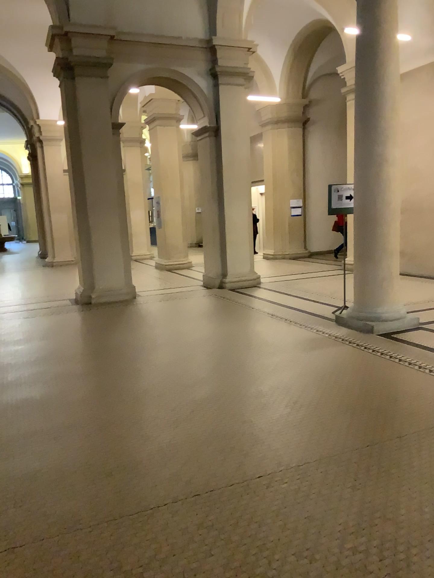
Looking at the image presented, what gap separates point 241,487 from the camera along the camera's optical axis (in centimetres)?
266

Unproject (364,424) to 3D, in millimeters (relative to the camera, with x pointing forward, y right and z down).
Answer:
(3354, 1033, 992)

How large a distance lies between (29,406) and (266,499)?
2.29 metres

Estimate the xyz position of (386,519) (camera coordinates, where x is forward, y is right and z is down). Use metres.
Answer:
(2.34, 0.83, 1.15)

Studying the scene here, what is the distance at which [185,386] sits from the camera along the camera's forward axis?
424 centimetres

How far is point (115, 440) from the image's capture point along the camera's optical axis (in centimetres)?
330

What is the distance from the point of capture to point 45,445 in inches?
130

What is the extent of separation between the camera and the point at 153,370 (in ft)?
15.3

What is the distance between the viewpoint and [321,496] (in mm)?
2547

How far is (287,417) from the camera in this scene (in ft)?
11.5

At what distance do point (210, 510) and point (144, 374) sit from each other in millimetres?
2197

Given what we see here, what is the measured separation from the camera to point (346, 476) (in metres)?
2.72

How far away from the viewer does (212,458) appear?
2994 millimetres

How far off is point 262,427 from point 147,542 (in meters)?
1.32

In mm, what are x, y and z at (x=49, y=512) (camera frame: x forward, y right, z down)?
(2533, -877, 1214)
